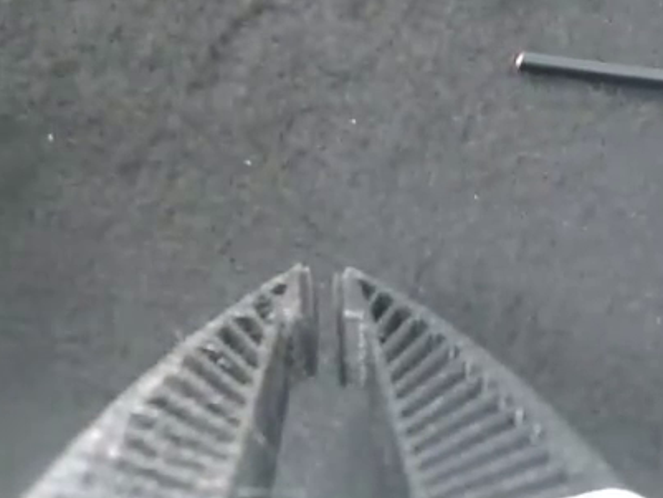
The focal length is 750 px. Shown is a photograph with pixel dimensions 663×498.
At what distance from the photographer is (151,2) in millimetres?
172

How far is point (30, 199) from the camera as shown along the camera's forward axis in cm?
16.1

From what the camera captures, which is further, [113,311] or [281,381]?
[113,311]

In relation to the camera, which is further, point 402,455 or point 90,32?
point 90,32

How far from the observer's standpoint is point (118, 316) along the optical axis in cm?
15.6

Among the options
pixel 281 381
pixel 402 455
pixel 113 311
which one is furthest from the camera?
pixel 113 311

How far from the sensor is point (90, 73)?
16.8cm

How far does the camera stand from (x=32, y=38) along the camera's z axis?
0.557 ft

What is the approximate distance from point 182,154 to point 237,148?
12 millimetres

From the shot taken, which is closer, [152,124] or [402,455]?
[402,455]

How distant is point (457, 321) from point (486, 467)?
0.216 ft

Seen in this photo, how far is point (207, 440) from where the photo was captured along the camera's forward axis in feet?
0.309

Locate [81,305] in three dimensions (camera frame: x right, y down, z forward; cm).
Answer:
(-5.0, 1.1, 15.6)

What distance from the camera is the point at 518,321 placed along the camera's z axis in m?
0.154

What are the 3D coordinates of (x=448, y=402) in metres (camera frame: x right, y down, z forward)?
(0.015, 0.020, 0.100)

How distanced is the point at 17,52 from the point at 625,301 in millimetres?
142

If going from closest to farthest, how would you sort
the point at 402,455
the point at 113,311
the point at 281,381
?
the point at 402,455 → the point at 281,381 → the point at 113,311

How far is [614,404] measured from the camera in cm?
15.0

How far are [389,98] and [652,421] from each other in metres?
0.087

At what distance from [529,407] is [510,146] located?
8.1cm

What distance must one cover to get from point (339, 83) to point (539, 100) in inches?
1.79

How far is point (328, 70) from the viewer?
0.167m

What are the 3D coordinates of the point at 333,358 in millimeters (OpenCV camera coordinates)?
(0, 21, 151)
